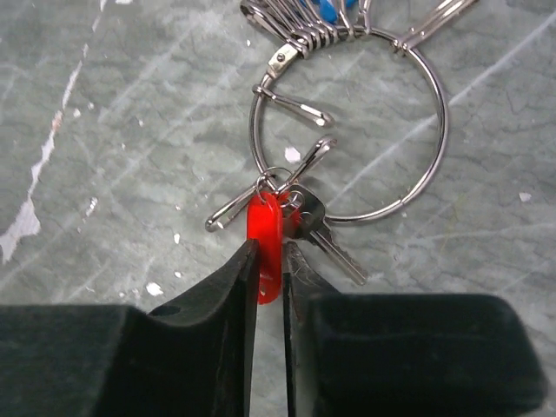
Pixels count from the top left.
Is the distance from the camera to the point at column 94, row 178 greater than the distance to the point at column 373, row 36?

yes

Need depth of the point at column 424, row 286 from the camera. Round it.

approx. 15 centimeters

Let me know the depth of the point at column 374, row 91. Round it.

approx. 15 centimeters

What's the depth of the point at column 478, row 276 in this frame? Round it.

approx. 14 centimeters

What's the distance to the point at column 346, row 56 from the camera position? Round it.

approx. 15 centimeters

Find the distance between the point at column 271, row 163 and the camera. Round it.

approx. 15 centimeters

